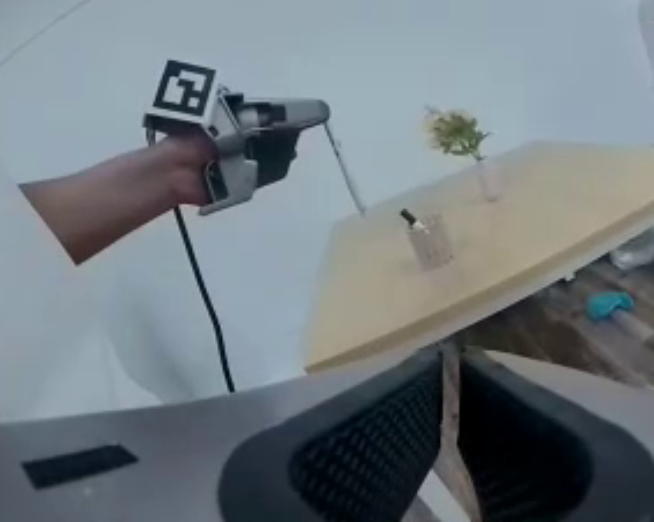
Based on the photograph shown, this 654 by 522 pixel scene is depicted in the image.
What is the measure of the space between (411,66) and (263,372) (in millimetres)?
1579

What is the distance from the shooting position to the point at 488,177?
85.3 centimetres

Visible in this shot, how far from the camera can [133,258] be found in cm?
166.8

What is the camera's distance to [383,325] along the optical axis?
583mm

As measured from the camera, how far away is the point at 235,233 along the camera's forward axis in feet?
5.154

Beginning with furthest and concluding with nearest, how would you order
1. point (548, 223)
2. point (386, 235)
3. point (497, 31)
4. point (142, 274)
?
point (142, 274), point (497, 31), point (386, 235), point (548, 223)

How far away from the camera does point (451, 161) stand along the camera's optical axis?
138.2 cm

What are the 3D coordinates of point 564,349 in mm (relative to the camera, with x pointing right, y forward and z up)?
(875, 1161, -389)

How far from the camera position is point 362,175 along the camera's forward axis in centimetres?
143.9

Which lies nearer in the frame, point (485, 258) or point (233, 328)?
point (485, 258)

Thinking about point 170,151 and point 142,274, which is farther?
point 142,274

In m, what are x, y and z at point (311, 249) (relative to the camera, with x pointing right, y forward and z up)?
(-0.065, 1.567, 0.048)

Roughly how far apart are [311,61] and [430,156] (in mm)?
632

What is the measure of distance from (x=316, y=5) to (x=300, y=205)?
2.714 ft

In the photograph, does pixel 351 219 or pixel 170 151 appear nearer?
pixel 170 151

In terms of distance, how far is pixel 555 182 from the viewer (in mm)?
777

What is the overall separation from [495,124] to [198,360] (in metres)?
1.801

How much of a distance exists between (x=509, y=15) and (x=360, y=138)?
34.33 inches

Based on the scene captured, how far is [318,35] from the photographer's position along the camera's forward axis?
1.262 metres

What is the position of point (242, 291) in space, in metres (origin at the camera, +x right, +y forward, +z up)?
(-0.376, 1.666, -0.136)

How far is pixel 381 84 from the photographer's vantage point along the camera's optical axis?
130.2 cm

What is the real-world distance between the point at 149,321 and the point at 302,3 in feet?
5.208

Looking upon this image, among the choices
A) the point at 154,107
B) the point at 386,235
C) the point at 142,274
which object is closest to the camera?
the point at 154,107
